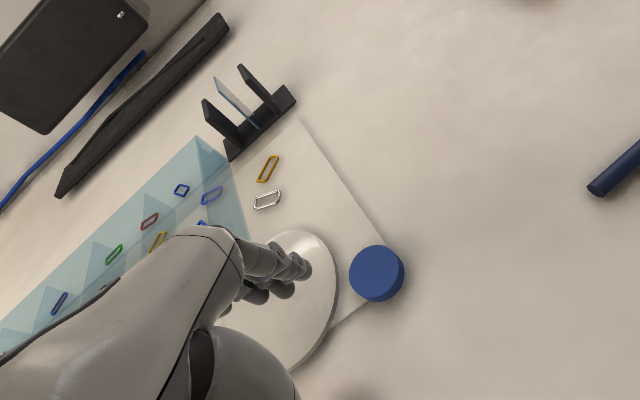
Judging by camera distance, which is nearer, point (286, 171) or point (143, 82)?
point (286, 171)

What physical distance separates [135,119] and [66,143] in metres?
0.649

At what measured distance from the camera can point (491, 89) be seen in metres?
0.273

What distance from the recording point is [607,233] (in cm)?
18.1

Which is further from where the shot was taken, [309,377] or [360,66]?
[360,66]

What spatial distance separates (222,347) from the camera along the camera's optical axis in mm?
90

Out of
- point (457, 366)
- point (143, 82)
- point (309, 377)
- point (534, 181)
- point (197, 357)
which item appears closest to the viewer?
point (197, 357)

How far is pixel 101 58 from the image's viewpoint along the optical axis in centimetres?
85.0

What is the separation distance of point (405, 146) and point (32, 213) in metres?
1.145

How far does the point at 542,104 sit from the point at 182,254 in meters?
0.254

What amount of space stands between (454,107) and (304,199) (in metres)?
0.155

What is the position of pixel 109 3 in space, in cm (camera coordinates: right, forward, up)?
(-48.5, 79.2, 45.3)

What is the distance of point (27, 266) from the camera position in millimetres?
754

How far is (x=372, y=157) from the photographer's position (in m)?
0.311

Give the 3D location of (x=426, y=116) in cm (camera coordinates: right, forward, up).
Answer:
(9.3, 29.8, 7.3)

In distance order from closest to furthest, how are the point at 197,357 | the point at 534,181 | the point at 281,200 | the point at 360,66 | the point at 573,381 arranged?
the point at 197,357, the point at 573,381, the point at 534,181, the point at 281,200, the point at 360,66

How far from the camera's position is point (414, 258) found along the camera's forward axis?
0.237 metres

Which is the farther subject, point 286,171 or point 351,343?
point 286,171

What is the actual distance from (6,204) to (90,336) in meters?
1.631

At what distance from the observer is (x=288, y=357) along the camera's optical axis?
0.243m

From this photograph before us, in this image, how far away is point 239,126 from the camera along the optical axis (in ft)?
1.597

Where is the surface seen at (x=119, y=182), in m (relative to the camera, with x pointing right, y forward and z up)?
(-0.400, 0.684, 0.035)

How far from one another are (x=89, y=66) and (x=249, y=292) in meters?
0.916
